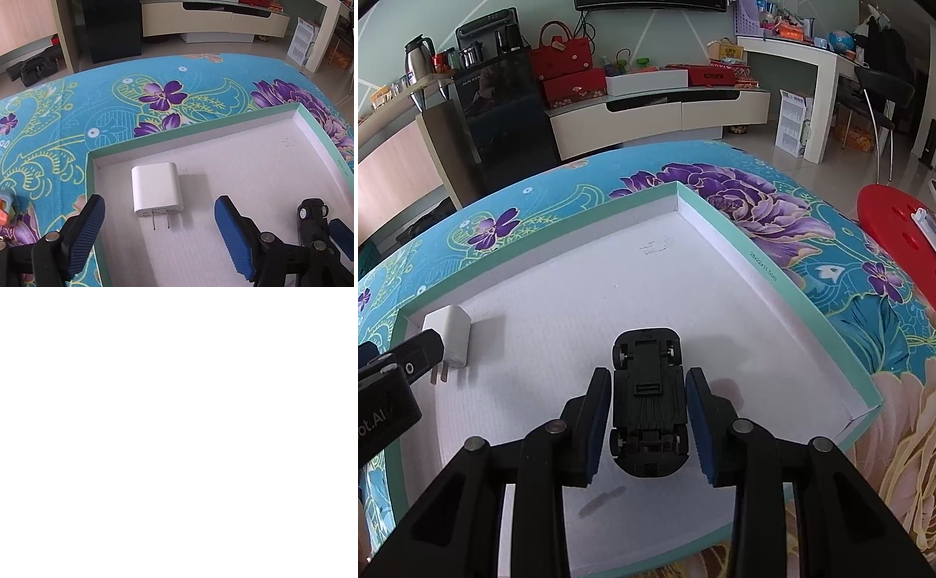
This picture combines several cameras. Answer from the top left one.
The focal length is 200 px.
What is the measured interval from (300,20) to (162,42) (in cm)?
118.3

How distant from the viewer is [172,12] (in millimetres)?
1013

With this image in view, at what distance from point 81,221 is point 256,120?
0.737ft

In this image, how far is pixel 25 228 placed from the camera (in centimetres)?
14.8

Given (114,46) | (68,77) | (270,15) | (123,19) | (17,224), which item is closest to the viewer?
(17,224)

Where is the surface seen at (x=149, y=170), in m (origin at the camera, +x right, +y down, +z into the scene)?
(-0.024, 0.024, 0.171)

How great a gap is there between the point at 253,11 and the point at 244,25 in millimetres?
160

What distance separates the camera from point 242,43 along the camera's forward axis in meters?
1.431

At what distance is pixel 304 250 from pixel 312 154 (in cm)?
20.8

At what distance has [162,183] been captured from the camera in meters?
0.165

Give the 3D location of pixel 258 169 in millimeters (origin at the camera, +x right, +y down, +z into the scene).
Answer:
(93, 30, 208)

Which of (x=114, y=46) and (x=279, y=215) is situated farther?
(x=114, y=46)

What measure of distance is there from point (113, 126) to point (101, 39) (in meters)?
1.015

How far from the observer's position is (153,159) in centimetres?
20.9

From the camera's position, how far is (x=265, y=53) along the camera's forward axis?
138.5cm

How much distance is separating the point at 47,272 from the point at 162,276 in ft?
0.394

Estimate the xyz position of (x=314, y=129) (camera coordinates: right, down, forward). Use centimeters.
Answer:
(19.8, -2.0, 23.0)

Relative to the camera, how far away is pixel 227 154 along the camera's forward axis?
219 millimetres

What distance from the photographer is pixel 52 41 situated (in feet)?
3.310

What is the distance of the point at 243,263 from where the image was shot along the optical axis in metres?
0.068

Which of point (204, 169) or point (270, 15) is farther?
point (270, 15)

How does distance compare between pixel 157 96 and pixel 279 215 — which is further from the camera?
pixel 157 96

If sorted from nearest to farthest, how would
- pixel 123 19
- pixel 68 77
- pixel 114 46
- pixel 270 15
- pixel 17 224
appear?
pixel 17 224 < pixel 68 77 < pixel 123 19 < pixel 114 46 < pixel 270 15
